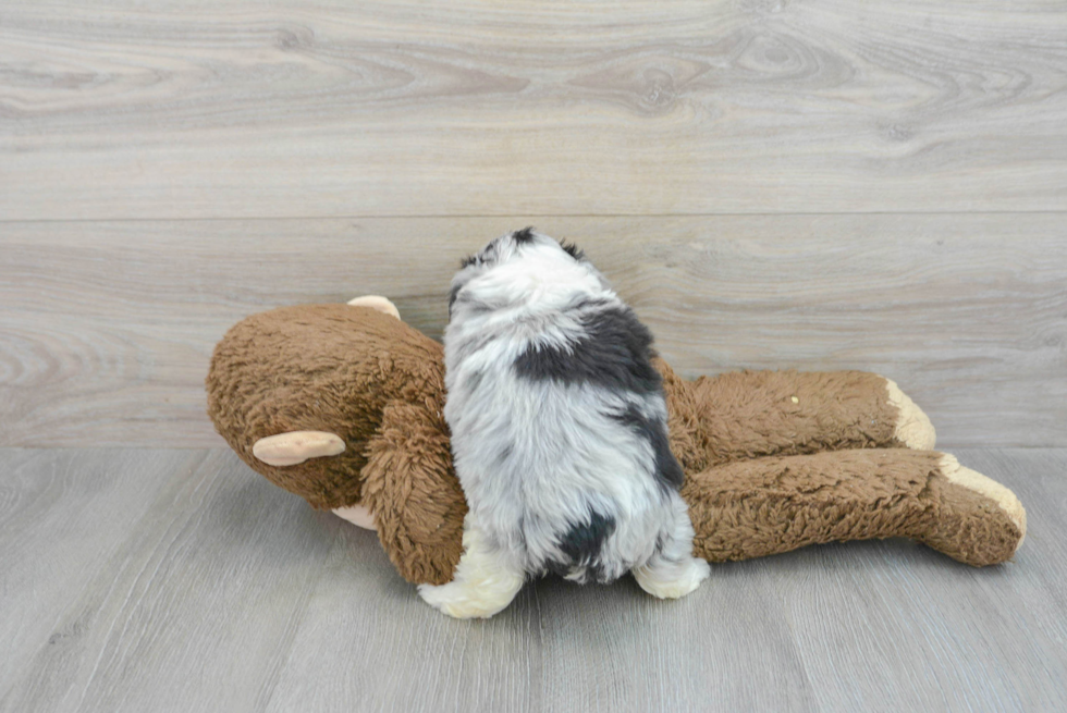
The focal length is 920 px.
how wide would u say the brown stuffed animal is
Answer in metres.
0.220 meters.
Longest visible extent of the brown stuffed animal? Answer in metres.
0.592 meters.
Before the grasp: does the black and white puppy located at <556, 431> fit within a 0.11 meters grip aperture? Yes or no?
No.
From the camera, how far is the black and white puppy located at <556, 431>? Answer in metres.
0.588 meters.
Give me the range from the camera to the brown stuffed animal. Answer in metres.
0.716 meters.
